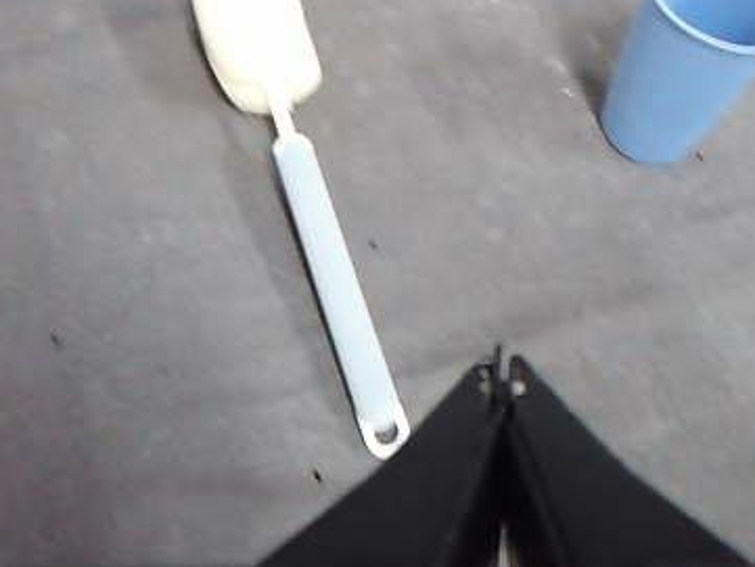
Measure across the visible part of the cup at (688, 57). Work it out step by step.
Real size: about 7.0 cm
Edge pixels: (638, 10), (734, 100)
Apparent size = sqrt((734 - 638)^2 + (100 - 10)^2) = 132 px
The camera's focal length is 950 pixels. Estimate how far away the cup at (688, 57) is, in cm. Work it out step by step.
Depth = focal length * real size / apparent size = 950 * 7.0 / 132 = 50.4 cm
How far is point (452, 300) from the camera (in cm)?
46.1
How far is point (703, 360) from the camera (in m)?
0.477
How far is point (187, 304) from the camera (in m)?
0.422
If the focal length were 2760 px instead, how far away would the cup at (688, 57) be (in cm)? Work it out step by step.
Depth = focal length * real size / apparent size = 2760 * 7.0 / 132 = 146.4 cm
